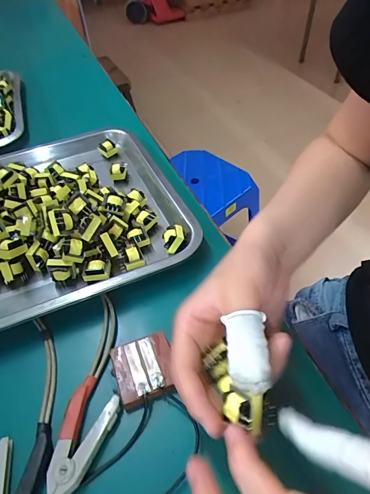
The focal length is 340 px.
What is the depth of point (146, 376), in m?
0.274
